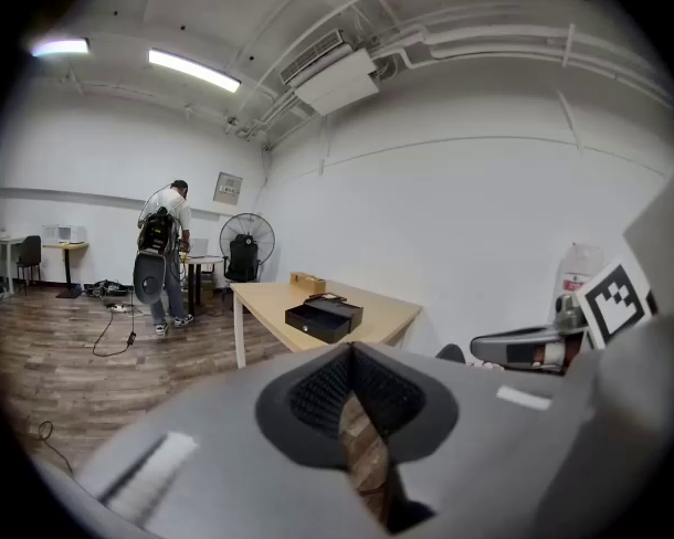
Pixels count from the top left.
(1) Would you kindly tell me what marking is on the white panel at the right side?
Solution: A black and white square marker pattern.
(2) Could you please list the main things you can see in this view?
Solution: I can see a person, a large fan, office chairs, several tables, an open black box, cables on the floor and parts of a gripper.
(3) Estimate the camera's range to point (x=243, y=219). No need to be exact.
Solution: around 2.2 m
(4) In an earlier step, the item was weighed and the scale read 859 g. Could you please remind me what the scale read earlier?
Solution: 859 g
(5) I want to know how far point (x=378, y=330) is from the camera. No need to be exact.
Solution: around 0.7 m
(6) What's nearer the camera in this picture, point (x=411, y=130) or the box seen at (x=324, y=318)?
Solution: the box seen at (x=324, y=318)
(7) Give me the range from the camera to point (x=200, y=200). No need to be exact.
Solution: around 2.3 m
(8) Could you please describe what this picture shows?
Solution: A wide-angle gripper view shows a white-walled room with a wood-look floor, where an open black box sits on a light wooden table and a person stands by another table in the background.
